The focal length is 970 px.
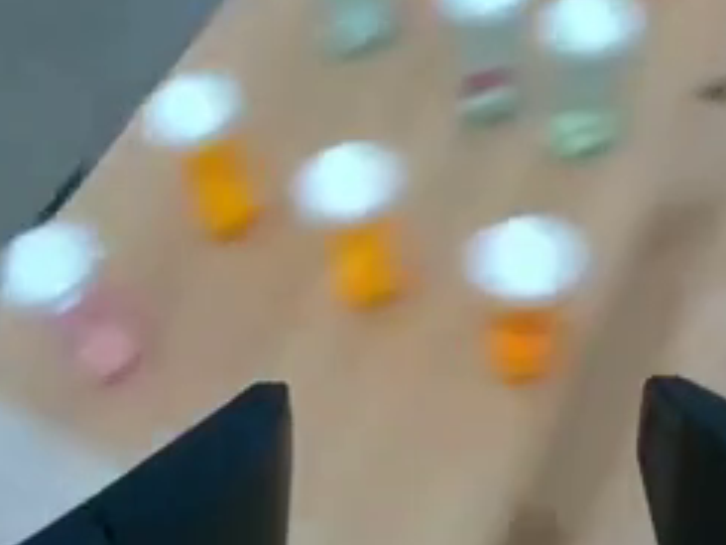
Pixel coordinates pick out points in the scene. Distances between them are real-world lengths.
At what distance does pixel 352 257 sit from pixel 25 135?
1.45m

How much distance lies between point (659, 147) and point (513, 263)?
11.9cm

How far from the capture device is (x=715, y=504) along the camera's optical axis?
8.6 cm

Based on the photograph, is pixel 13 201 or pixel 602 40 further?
pixel 13 201

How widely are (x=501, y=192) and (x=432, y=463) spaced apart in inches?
4.14

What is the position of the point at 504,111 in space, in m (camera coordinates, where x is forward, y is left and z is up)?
(0.364, -0.054, 0.061)

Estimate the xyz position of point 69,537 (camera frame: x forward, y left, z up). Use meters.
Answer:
(0.070, 0.021, -0.019)

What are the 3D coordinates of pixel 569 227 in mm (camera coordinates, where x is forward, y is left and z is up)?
(339, -73, 16)

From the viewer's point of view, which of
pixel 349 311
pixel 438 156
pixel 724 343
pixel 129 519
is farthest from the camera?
pixel 724 343

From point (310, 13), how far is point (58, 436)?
0.20m

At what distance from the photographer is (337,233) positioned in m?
0.29

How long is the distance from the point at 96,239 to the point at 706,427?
29.6cm

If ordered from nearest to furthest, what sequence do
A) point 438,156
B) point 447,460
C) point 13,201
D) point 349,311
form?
1. point 447,460
2. point 349,311
3. point 438,156
4. point 13,201

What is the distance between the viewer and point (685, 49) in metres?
0.37

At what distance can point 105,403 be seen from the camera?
322 millimetres

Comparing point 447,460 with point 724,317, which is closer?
point 447,460

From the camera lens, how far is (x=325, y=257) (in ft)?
1.12

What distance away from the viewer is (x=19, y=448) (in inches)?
12.47

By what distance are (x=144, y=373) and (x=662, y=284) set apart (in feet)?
0.92

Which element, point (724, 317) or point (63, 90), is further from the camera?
point (63, 90)

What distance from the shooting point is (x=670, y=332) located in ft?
1.56

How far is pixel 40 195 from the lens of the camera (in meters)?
1.56

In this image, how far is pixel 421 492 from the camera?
0.29m
